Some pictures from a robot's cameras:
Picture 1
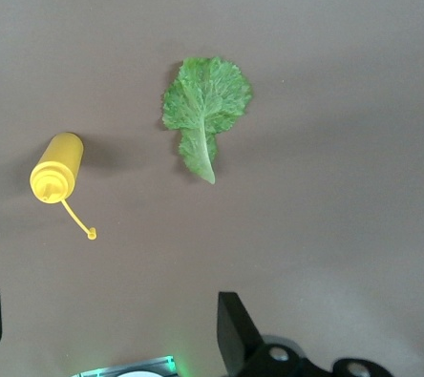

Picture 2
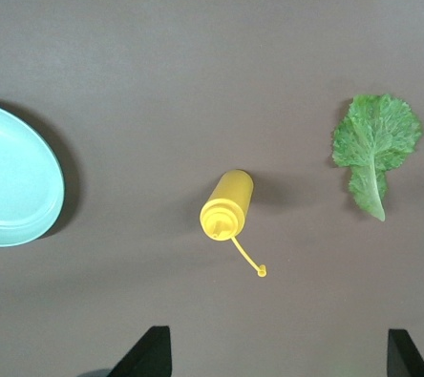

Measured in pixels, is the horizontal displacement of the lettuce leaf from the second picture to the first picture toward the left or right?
Left.
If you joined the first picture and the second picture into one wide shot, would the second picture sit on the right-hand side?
No.
